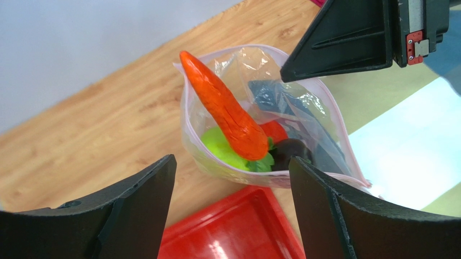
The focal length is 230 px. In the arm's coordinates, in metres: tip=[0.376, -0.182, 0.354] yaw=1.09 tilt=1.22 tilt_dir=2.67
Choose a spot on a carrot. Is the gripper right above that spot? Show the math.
Carrot: pixel (224, 110)
Going straight down, the gripper lands at: (241, 195)
Gap right in the picture ≈ -0.008 m
Gap up in the picture ≈ 0.048 m
Picture right, in the arm's axes = (cos(yaw), sin(yaw)) = (cos(1.09), sin(1.09)) = (0.462, 0.887)
Picture up, in the arm's axes = (-sin(yaw), cos(yaw)) = (-0.887, 0.462)
Move = gap right × picture right + gap up × picture up = -0.008 × (0.462, 0.887) + 0.048 × (-0.887, 0.462) = (-0.046, 0.015) m
New position = tip + move = (0.376, -0.182) + (-0.046, 0.015) = (0.330, -0.167) m
Length of the move = √((-0.046)² + 0.015²) = 0.048 m
Lined up (within 0.02 m)? 0.048 ≥ 0.02, so no
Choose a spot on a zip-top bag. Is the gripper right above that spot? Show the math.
Zip-top bag: pixel (254, 64)
Going straight down, the gripper lands at: (241, 195)
Gap right in the picture ≈ 0.018 m
Gap up in the picture ≈ 0.099 m
Picture right, in the arm's axes = (cos(yaw), sin(yaw)) = (cos(1.09), sin(1.09)) = (0.462, 0.887)
Picture up, in the arm's axes = (-sin(yaw), cos(yaw)) = (-0.887, 0.462)
Move = gap right × picture right + gap up × picture up = 0.018 × (0.462, 0.887) + 0.099 × (-0.887, 0.462) = (-0.079, 0.062) m
New position = tip + move = (0.376, -0.182) + (-0.079, 0.062) = (0.297, -0.120) m
Length of the move = √((-0.079)² + 0.062²) = 0.100 m
Lined up (within 0.02 m)? 0.100 ≥ 0.02, so no
